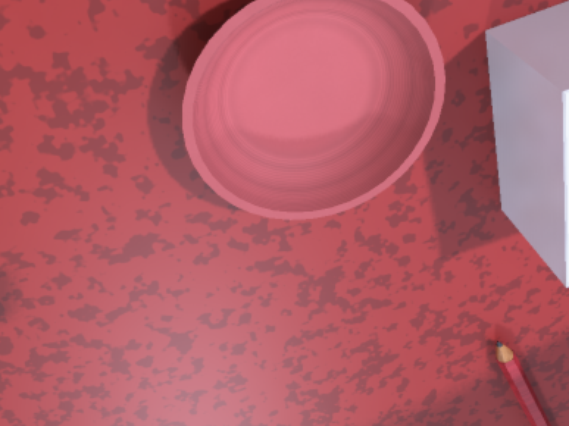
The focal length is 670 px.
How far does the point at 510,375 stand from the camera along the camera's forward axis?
1.004ft

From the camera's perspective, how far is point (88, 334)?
248 millimetres

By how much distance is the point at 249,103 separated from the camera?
0.657ft

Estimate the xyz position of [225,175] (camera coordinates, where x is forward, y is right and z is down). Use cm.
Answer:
(20.2, -1.8, -1.1)

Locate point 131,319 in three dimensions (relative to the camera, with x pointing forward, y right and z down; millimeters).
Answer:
(248, -57, 40)

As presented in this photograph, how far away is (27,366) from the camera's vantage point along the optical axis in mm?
251

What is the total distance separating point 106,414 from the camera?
27.7 centimetres

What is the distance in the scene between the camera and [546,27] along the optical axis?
20.0cm

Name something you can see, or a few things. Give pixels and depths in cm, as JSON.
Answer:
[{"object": "bowl", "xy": [313, 99], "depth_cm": 20.4}]

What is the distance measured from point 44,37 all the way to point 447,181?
0.144 meters

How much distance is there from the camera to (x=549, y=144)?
194 millimetres

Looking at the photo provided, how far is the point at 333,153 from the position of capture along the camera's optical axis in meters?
0.217

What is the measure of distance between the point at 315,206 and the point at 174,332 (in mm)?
83
